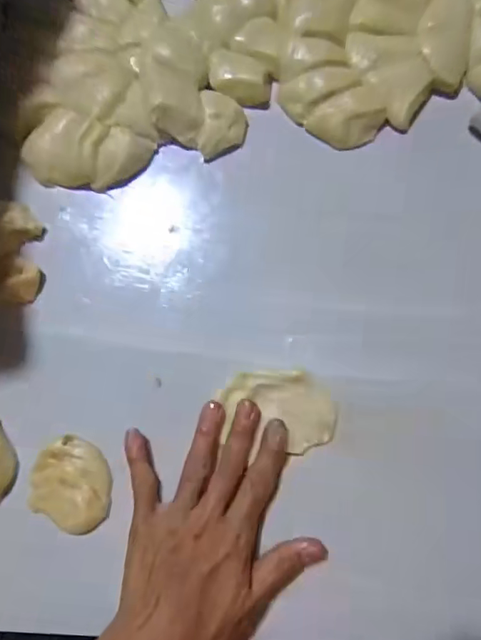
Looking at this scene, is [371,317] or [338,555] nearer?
[338,555]

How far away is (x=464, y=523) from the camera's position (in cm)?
38.5

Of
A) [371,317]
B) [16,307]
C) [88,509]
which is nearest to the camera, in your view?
[88,509]

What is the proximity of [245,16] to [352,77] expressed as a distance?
0.099 metres

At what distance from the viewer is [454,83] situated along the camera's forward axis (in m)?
0.379

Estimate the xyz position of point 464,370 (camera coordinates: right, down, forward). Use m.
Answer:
(0.185, 0.042, 0.417)

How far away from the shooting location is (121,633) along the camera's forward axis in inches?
11.50

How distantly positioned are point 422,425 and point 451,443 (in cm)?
2.7

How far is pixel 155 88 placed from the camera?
0.387 meters

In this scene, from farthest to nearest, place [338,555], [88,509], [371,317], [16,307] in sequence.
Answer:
1. [371,317]
2. [338,555]
3. [16,307]
4. [88,509]

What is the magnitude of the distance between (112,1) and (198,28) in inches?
2.89

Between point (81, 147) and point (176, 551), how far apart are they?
29.3 cm

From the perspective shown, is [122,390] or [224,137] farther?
[122,390]

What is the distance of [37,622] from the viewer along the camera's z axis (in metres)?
0.362

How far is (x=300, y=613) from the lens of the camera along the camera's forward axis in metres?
0.398

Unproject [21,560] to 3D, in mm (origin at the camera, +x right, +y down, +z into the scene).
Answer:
(-161, 177, 369)

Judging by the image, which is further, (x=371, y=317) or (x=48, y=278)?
(x=371, y=317)

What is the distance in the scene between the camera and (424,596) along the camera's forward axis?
14.95 inches

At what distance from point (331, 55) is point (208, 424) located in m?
0.294

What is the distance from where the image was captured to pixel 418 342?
1.448ft

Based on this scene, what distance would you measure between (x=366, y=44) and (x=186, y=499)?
363 mm

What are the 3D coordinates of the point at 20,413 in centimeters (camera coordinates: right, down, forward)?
(-16.3, 6.9, 37.2)

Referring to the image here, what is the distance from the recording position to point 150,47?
1.300ft
